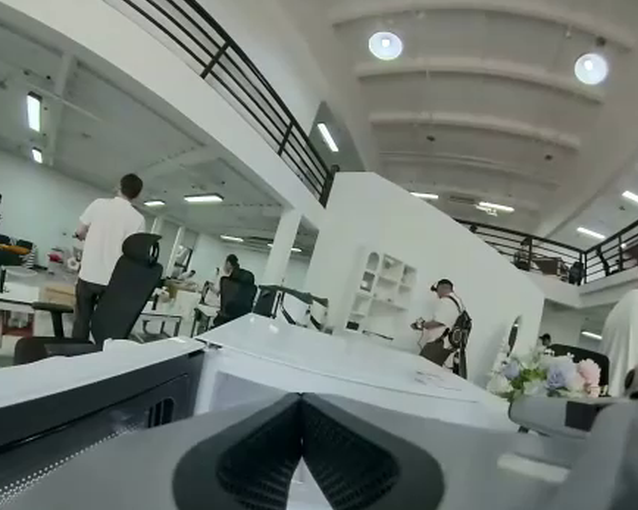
Q1. Between pixel (282, 310) and pixel (253, 479), what's closest to the camera?
A1. pixel (253, 479)

Q2. If I drew a straight line from pixel (216, 429) to pixel (344, 457), how long would it be, in centimeters?
A2. ~5.0cm

Q3. Of pixel (185, 431) and pixel (310, 428), is the latter farther from the camera?
A3. yes

Q4. What's the depth to pixel (388, 443), in centimeters?
A4. ~5.6cm

Q5. How distant is pixel (253, 479) from pixel (310, 428), in centimeters?
A5. ~3.3cm

Q6. If I'm looking through this camera, how far away is pixel (344, 457), in centimeters?
A6. ~6.3cm

Q7. What's the distance from my viewpoint to pixel (216, 429), in centimeters?
A7. ~5.9cm

